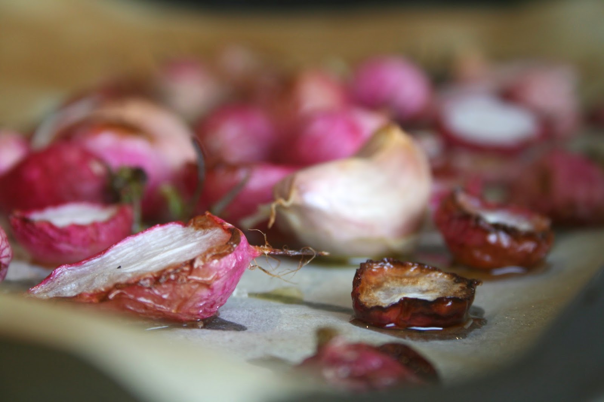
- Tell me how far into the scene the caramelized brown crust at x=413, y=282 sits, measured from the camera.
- 12.9 cm.
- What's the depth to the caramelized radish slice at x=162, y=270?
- 12.0 cm.
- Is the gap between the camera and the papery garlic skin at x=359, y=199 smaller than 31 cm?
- Yes.
